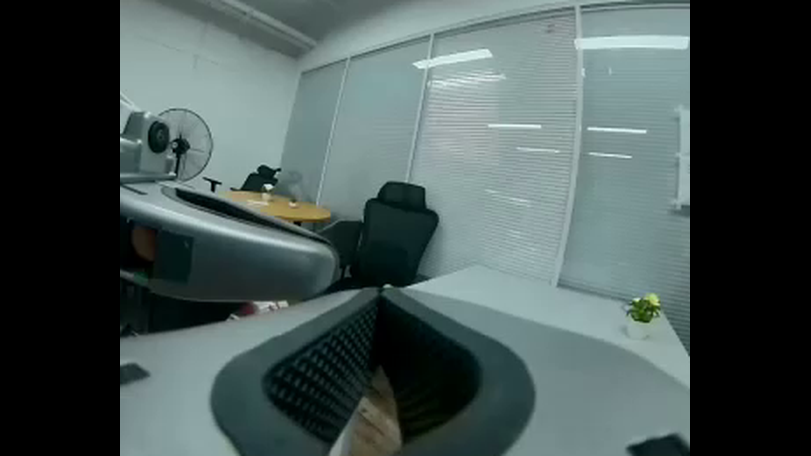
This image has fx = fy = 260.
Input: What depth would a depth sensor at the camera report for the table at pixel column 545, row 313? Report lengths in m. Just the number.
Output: 0.97
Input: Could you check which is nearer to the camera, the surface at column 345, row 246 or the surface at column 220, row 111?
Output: surface at column 345, row 246
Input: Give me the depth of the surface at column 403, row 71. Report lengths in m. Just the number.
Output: 1.85
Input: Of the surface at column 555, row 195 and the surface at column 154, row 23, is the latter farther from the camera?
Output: yes
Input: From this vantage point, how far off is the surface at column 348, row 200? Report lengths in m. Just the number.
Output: 2.23
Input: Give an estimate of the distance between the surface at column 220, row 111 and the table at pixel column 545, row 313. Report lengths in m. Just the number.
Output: 3.31
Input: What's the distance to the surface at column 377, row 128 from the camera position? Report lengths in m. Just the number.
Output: 2.03
